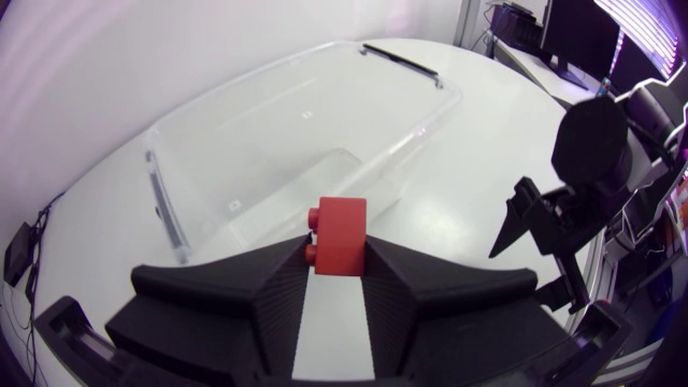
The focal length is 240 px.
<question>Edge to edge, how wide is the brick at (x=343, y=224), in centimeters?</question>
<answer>About 2.2 cm</answer>
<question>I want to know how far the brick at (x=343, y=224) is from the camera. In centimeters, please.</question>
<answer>About 10.1 cm</answer>
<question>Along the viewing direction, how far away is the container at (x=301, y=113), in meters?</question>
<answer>About 0.313 m</answer>
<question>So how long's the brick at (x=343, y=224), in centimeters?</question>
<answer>About 3.4 cm</answer>
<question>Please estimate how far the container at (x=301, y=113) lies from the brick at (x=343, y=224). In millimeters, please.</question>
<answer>About 239 mm</answer>
